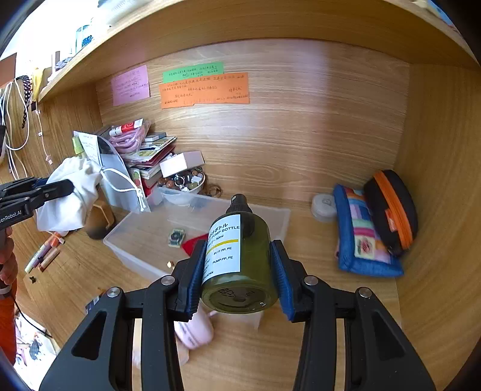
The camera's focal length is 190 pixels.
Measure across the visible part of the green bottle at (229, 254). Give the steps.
True span ≈ 3.5 cm
Opposite edges: (205, 258), (269, 250)
Apparent span = √((269 − 205)² + (258 − 250)²) = 64 px
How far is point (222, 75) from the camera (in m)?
0.297
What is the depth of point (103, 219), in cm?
32.2
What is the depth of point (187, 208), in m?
0.353
